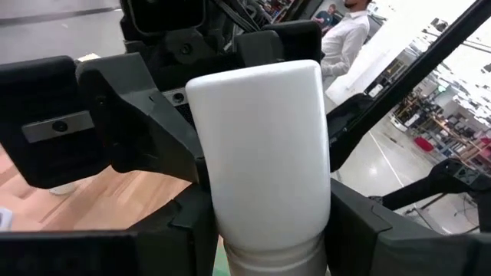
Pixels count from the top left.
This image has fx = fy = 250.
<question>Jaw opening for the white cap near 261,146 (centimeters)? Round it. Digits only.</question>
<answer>4</answer>
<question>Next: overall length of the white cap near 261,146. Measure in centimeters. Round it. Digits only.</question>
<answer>5</answer>
